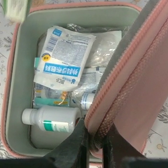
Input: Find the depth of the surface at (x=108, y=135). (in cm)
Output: Measured from the camera, the surface at (x=108, y=135) is 10.2 centimeters away.
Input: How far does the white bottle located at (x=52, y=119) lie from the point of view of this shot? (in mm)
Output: In camera coordinates, the white bottle located at (x=52, y=119) has a depth of 355 millimeters.
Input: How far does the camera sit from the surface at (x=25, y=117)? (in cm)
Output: The estimated depth of the surface at (x=25, y=117) from the camera is 37.7 centimeters.
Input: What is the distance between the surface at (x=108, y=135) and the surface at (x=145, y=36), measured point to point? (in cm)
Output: distance from the surface at (x=108, y=135) to the surface at (x=145, y=36) is roughly 5.0 centimeters
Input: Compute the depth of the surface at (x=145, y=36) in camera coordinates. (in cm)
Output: The surface at (x=145, y=36) sits 9.5 centimeters from the camera.
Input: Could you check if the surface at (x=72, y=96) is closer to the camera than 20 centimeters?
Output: No.
